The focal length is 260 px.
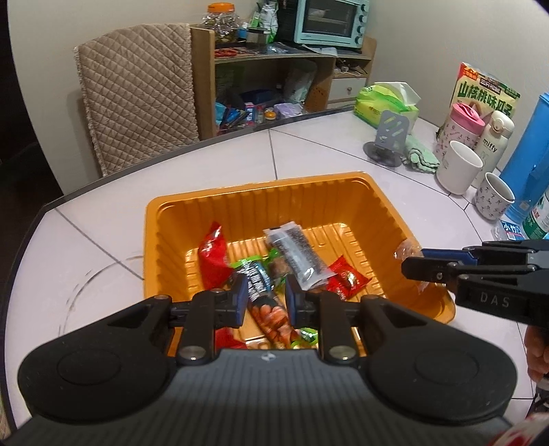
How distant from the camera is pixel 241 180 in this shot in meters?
0.40

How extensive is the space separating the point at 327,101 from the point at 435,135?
0.65 m

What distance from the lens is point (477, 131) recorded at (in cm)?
39.8

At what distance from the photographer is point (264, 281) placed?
0.26 metres

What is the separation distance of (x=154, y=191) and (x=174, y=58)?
702 millimetres

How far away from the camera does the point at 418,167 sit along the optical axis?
45.4 cm

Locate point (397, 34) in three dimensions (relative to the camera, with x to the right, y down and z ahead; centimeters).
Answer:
(63.8, -90.3, 90.7)

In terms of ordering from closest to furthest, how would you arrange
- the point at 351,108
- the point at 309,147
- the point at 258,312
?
1. the point at 258,312
2. the point at 309,147
3. the point at 351,108

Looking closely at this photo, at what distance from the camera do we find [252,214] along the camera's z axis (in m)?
0.30

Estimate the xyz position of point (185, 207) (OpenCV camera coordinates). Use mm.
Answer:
(-91, -10, 269)

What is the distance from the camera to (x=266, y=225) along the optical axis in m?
0.32

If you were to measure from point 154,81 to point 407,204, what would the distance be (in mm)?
908

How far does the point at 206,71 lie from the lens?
0.77 m

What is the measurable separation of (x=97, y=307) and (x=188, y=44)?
36.03 inches

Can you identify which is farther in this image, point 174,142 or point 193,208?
point 174,142

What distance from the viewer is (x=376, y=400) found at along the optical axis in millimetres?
41

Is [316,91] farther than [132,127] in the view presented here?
Yes

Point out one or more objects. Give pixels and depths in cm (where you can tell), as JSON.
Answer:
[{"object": "dark sausage pack", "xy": [263, 295], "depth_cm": 24.3}, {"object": "orange tray", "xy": [165, 220], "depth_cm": 26.0}, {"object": "clear grey-and-black bar", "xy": [297, 256]}, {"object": "small red candy", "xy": [347, 276], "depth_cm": 27.1}, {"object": "white tiled table", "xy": [103, 240], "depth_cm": 29.7}, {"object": "red packet", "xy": [212, 256], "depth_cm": 25.0}]
